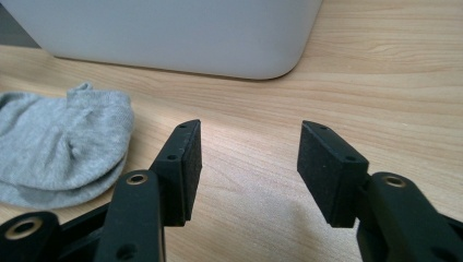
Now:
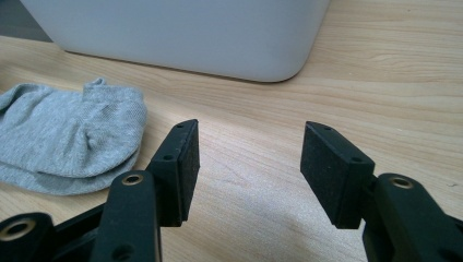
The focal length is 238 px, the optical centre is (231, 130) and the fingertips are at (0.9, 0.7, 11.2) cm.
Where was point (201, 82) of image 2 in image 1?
[193, 82]
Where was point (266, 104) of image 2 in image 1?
[262, 102]
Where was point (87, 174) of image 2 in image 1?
[70, 185]
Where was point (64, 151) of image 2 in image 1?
[46, 162]
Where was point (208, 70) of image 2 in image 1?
[199, 69]
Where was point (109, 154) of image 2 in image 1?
[94, 163]
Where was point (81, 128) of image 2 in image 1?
[63, 136]
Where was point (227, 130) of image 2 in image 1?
[220, 132]
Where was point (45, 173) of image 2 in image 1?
[26, 186]
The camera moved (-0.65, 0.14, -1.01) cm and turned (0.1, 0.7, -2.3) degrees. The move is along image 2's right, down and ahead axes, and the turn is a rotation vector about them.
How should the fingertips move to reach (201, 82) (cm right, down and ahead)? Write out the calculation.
Match in image 1: (193, 82)
Lens distortion: small
Without the rotation = (193, 82) rotated by (-0.1, -0.7, 2.3) degrees = (192, 81)
Disparity in x = 192 − 201 = -9 px, too small to triangulate
Depth by eye ≈ 20.8 cm
Right of the camera = (x − centre x) × depth ÷ focal length = (201 − 231) × 20.8 ÷ 238 = -2.6 cm
Down from the camera = (y − centre y) × depth ÷ focal length = (82 − 130) × 20.8 ÷ 238 = -4.2 cm
Offset = (right, down, depth) − fingertips = (-2.6, -4.2, 20.8) − (0.9, 0.7, 11.2) = (-3.5, -4.9, 9.6) cm
Is that point where the fingertips would close? no
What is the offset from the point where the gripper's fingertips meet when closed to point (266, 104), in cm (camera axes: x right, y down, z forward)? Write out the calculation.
Match in image 1: (262, 102)
Lens distortion: small
Without the rotation = (262, 102) rotated by (-0.1, -0.7, 2.3) degrees = (260, 104)
Disparity in x = 260 − 266 = -6 px, too small to triangulate
Depth by eye ≈ 18.0 cm
Right of the camera = (x − centre x) × depth ÷ focal length = (266 − 231) × 18.0 ÷ 238 = 2.6 cm
Down from the camera = (y − centre y) × depth ÷ focal length = (104 − 130) × 18.0 ÷ 238 = -2.0 cm
Offset = (right, down, depth) − fingertips = (2.6, -2.0, 18.0) − (0.9, 0.7, 11.2) = (1.7, -2.7, 6.8) cm
Is that point where the fingertips would close? no
